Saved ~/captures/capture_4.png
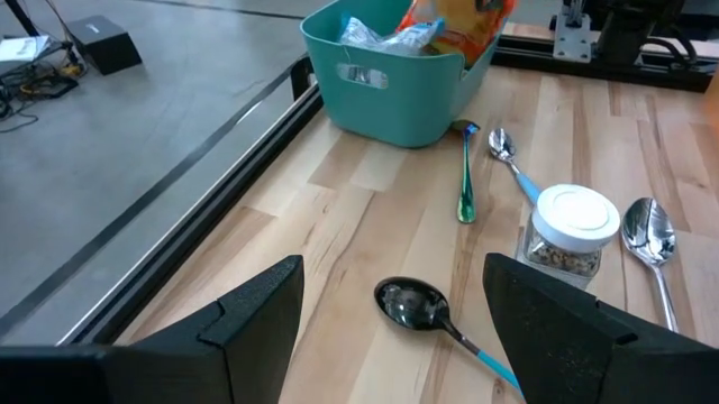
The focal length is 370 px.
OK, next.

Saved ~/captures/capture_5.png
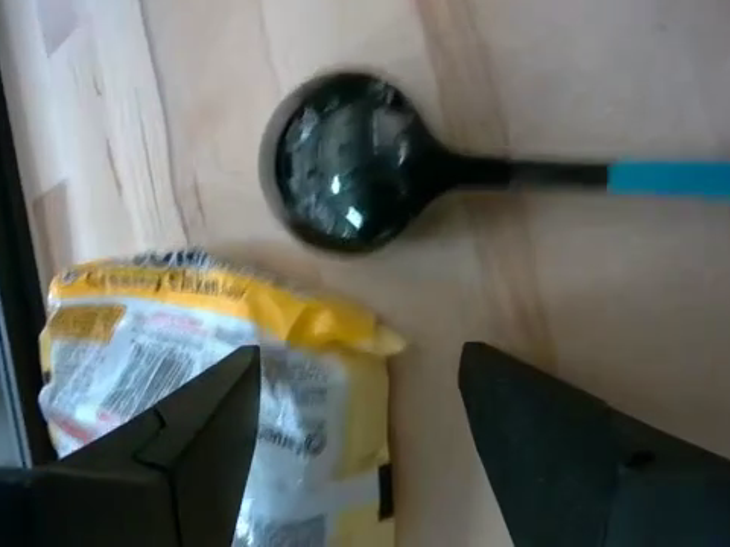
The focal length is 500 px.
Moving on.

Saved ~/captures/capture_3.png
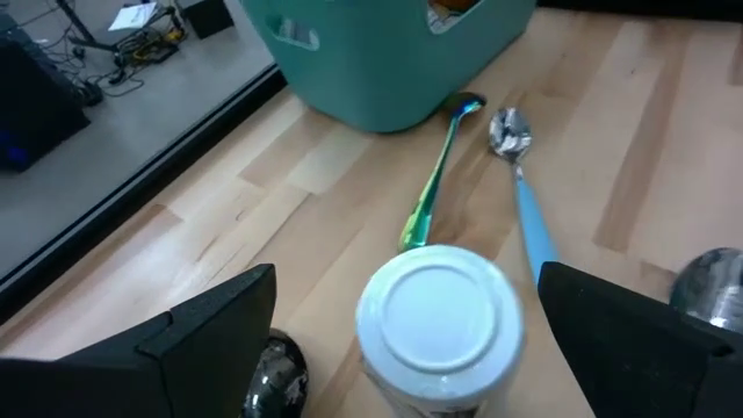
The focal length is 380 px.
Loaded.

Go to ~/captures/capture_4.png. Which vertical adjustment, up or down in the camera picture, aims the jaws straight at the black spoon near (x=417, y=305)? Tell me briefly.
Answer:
In the picture, down.
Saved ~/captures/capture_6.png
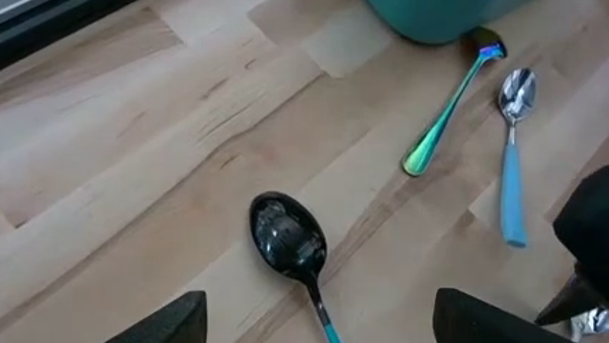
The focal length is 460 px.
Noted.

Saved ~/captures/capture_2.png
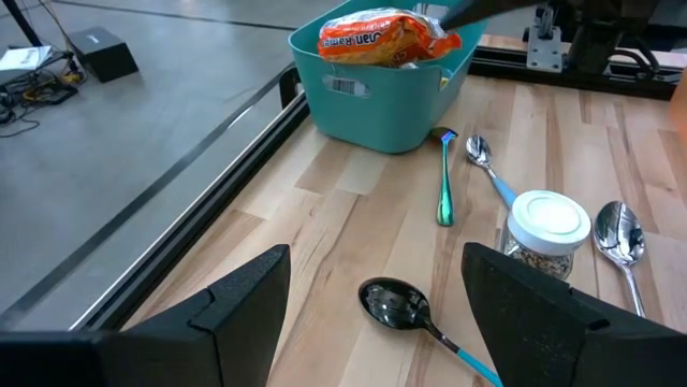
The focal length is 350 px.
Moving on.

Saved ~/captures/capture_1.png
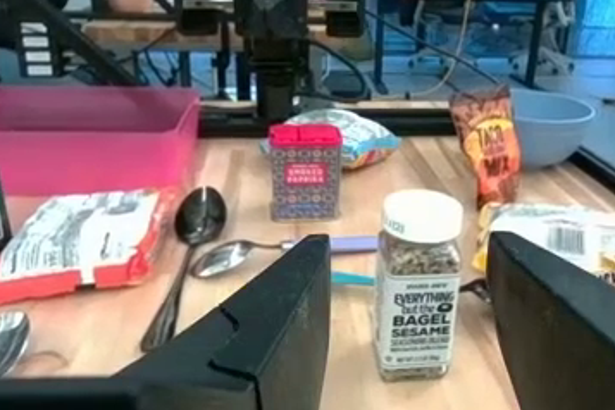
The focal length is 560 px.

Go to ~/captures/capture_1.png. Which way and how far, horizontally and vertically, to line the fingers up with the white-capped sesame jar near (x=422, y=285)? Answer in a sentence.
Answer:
I'd say 0.8 in to the right and 4.5 in down.
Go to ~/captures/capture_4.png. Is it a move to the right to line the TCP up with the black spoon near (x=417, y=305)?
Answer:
yes
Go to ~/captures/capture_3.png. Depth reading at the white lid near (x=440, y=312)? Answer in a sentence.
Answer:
I'd say 4.0 in.
